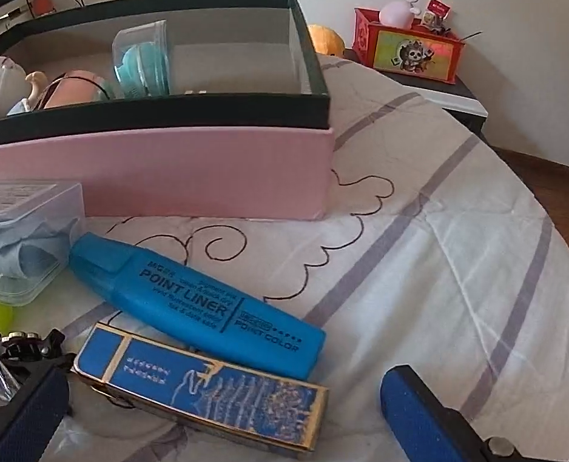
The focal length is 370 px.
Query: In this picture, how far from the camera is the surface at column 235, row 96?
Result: roughly 4.9 inches
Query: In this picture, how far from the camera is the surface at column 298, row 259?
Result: roughly 5.8 inches
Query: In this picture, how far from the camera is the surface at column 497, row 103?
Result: roughly 52.5 inches
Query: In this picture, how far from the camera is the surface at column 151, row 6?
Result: roughly 11.2 inches
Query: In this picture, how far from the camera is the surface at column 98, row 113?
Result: roughly 4.9 inches
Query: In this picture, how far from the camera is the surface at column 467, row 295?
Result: roughly 5.5 inches
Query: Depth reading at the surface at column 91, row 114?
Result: roughly 4.9 inches
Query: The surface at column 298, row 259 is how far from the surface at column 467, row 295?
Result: roughly 2.8 inches
